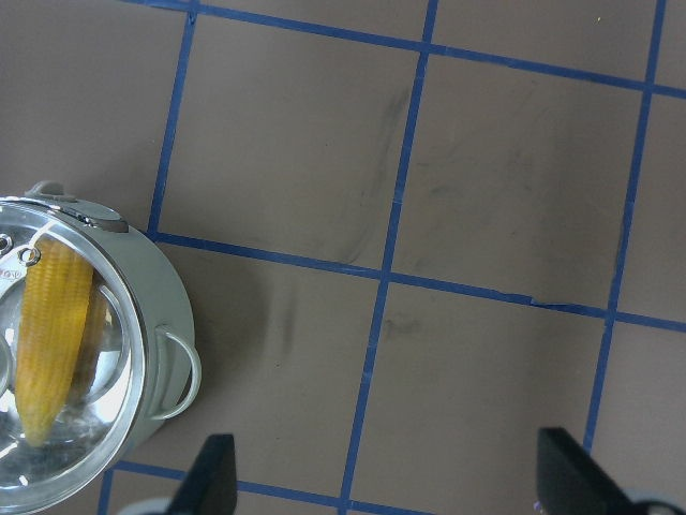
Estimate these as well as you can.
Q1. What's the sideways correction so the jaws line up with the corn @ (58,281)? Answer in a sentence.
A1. The left-right offset of the corn @ (58,281) with respect to the end effector is 0.254 meters to the left.

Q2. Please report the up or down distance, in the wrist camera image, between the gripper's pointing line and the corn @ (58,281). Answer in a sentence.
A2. Measured in the wrist cam image, the corn @ (58,281)'s vertical distance from the end effector's aim line is 0.014 meters up.

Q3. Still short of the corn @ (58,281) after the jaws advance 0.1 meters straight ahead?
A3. Yes

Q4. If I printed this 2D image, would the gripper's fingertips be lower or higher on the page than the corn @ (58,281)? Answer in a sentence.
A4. The gripper's fingertips are lower in the 2D image.

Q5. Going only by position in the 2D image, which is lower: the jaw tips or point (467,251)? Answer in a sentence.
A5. In the 2D image, the jaw tips appear lower than point (467,251).

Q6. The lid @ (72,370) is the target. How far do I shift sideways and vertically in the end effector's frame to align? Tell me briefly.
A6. Go 0.255 meters to the left and 0.067 meters down.

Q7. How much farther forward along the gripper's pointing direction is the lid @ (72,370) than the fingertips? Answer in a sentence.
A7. Depth-wise, along the approach, the lid @ (72,370) lies in front of the fingers by 0.274 meters.

